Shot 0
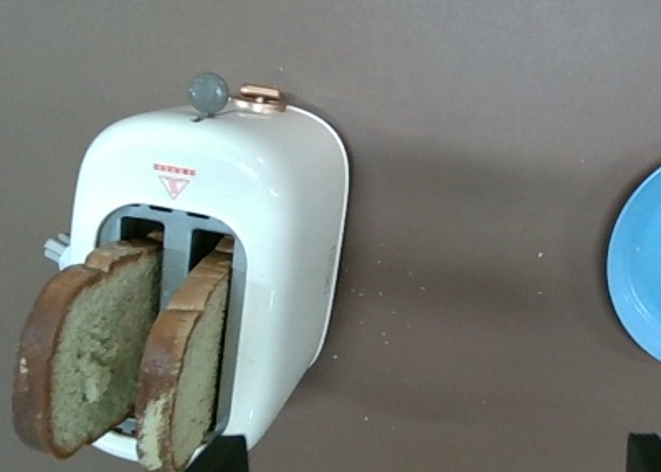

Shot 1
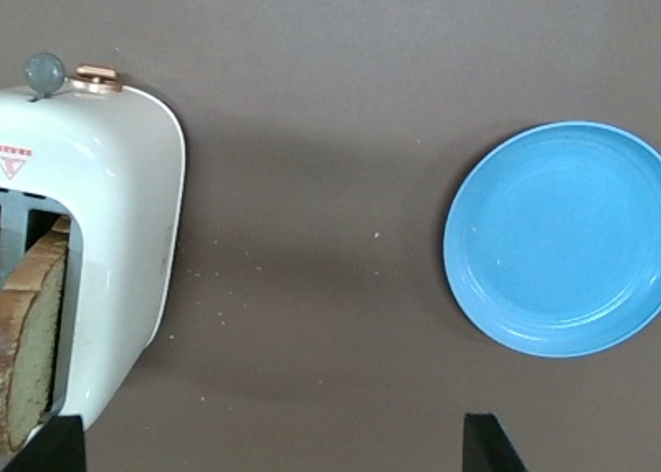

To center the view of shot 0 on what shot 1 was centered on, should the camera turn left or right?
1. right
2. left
1. right
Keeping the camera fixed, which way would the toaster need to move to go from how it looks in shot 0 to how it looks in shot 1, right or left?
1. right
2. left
2. left
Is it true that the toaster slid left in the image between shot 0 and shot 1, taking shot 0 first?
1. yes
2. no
1. yes
